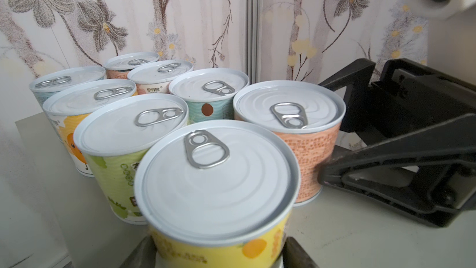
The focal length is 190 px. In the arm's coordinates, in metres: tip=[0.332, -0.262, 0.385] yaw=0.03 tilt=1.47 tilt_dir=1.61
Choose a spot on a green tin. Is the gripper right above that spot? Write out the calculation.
Green tin: at (121, 177)
Where the gripper would land: (217, 244)
Error right in the image ≈ -0.056 m
Error up in the image ≈ 0.032 m
Image right, in the arm's axes = (cos(yaw), sin(yaw)) = (cos(0.03), sin(0.03)) = (1.000, 0.030)
Image up, in the arm's axes = (-sin(yaw), cos(yaw)) = (-0.030, 1.000)
Move = error right × image right + error up × image up = -0.056 × (1.000, 0.030) + 0.032 × (-0.030, 1.000) = (-0.057, 0.030) m
New position = tip + move = (0.332, -0.262) + (-0.057, 0.030) = (0.275, -0.232) m
Distance to move = √((-0.057)² + 0.030²) = 0.064 m
Lined up (within 0.02 m)? 0.064 ≥ 0.02, so no
